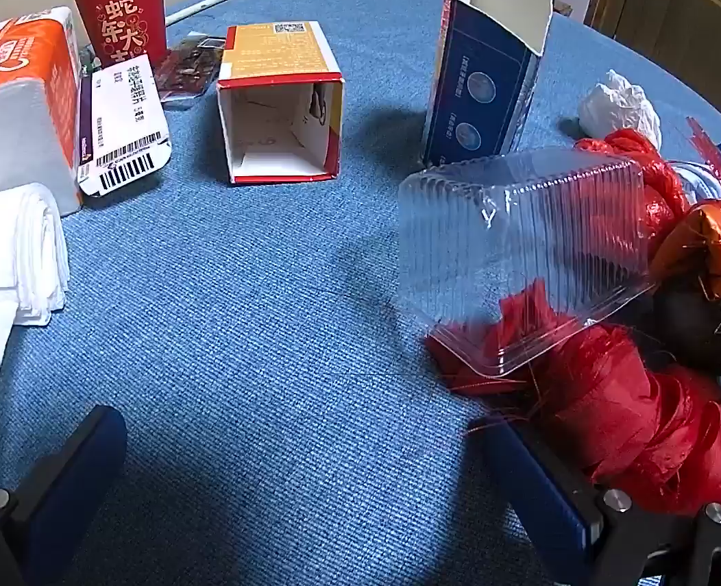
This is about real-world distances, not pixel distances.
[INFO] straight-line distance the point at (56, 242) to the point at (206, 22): 0.291 m
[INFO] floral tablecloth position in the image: not visible
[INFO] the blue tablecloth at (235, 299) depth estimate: 0.137 m
